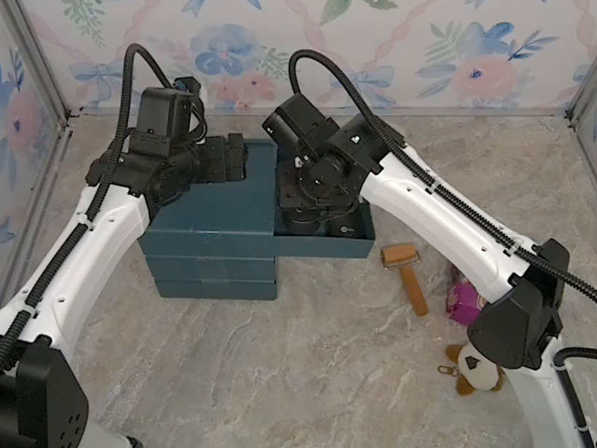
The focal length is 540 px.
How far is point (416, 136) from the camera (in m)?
1.198
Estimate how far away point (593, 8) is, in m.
1.063
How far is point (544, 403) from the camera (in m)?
0.601
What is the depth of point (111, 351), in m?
0.892
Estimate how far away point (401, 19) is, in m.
1.098
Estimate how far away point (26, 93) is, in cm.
113.8
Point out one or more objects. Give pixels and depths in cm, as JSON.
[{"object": "teal drawer cabinet", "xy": [215, 239], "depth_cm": 77.4}, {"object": "purple snack bag", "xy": [465, 304], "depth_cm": 88.2}, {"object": "brown plush dog toy", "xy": [474, 372], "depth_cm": 84.4}]
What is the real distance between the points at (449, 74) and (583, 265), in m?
0.476
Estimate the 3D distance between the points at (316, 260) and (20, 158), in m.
0.641
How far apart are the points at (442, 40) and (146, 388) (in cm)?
87.3
